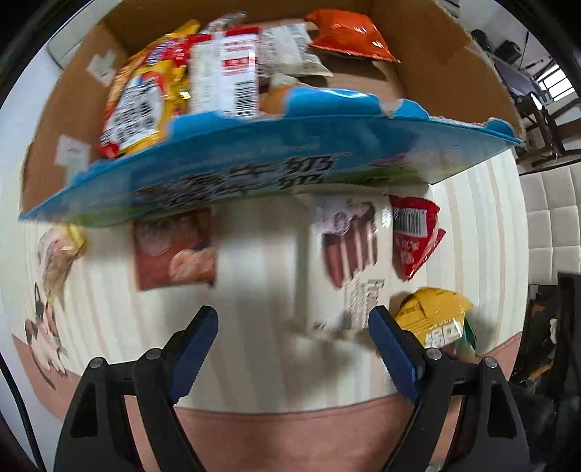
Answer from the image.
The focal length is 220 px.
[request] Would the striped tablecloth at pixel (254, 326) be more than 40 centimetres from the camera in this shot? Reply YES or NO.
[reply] NO.
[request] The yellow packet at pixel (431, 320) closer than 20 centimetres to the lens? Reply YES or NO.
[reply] YES.
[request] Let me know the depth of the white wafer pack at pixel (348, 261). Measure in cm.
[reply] 14.6 centimetres.
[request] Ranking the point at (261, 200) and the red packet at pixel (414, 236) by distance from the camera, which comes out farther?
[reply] I think the point at (261, 200).
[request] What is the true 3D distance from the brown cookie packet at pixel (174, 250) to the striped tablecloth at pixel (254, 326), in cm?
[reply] approx 9.0 centimetres
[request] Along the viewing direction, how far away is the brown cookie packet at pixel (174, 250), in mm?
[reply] The camera is 163 millimetres from the brown cookie packet at pixel (174, 250).
